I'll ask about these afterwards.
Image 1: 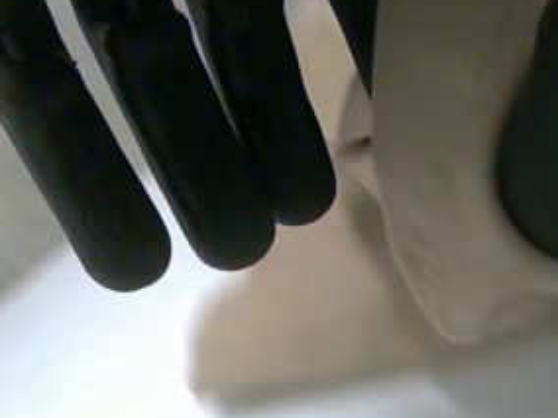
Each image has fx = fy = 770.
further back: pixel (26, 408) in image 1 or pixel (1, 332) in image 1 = Pixel (1, 332) in image 1
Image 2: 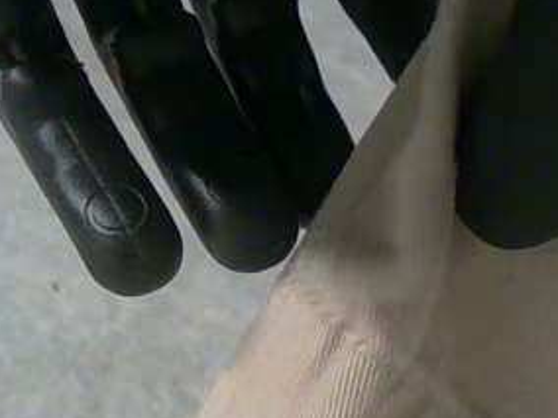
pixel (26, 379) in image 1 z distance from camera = 52 centimetres
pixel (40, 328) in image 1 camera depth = 59 centimetres
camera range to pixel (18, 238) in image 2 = 55 centimetres
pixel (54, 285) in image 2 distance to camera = 54 centimetres
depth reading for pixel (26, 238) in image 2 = 55 centimetres
